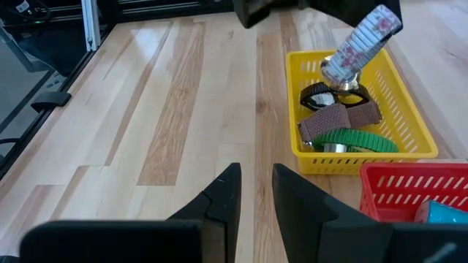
### Which way and how far, horizontally and vertically, to line the fingers up with the patterned white strap?
8.9 cm to the right and 5.5 cm up, roughly.

### Give me the fingertip distance to the brown strip.
13.0 cm, roughly.

### how far ahead of the gripper tips is the patterned white strap along its axis
Around 10.0 cm to go.

